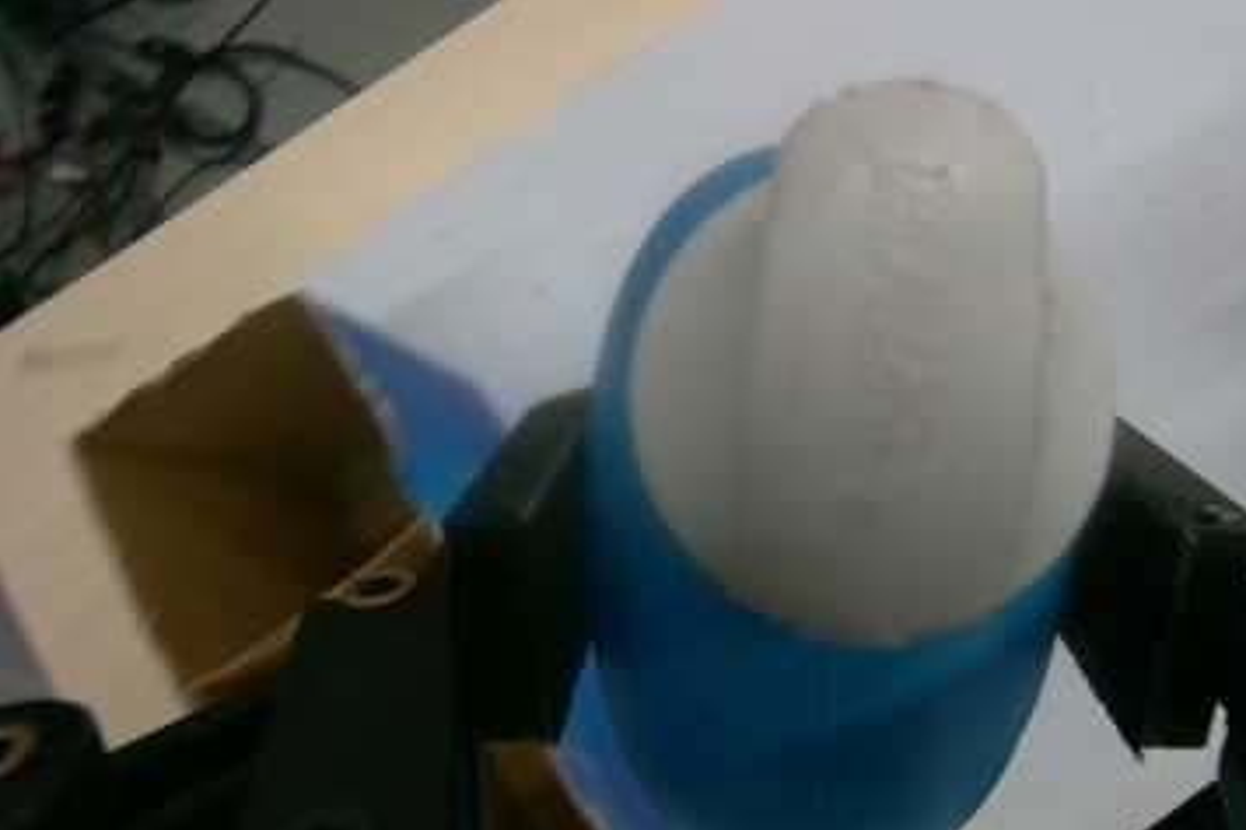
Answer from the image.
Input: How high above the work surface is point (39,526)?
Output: 0.0 centimetres
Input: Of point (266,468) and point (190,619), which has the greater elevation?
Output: Point (190,619)
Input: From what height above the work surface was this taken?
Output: 41.6 centimetres
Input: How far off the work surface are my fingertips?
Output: 30.2 centimetres
